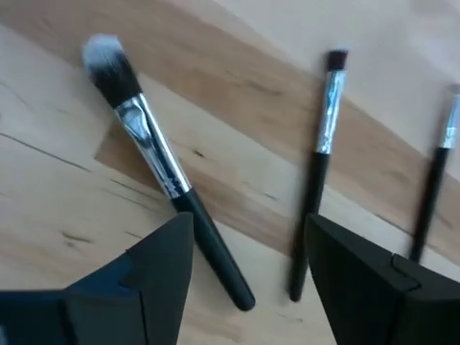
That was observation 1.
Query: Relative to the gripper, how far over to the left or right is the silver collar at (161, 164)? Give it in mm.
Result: 40 to the left
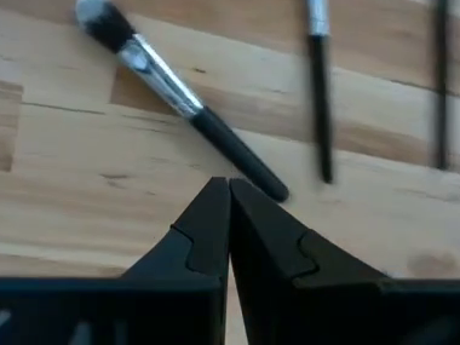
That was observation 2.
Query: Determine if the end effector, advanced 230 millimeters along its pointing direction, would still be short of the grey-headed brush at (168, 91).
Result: no
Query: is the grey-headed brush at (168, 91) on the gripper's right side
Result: no
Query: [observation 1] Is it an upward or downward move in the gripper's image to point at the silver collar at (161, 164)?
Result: up
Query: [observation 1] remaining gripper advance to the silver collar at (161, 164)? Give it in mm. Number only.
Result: 37
